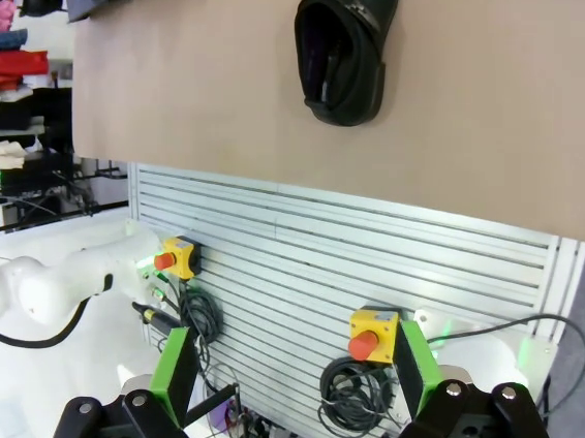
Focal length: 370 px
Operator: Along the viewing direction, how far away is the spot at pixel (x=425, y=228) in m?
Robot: roughly 0.548 meters
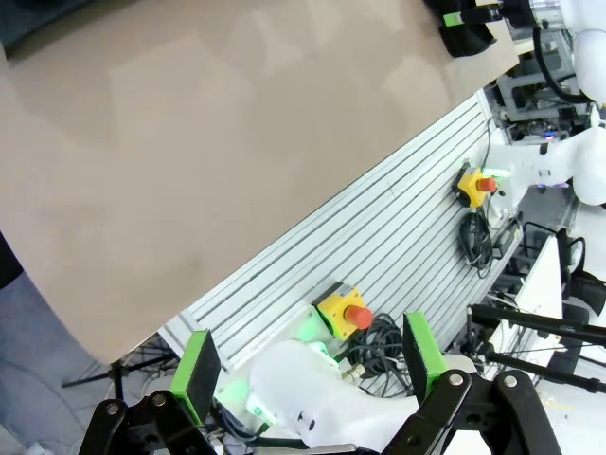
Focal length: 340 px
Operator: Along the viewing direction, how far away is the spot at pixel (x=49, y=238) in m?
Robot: roughly 0.292 meters
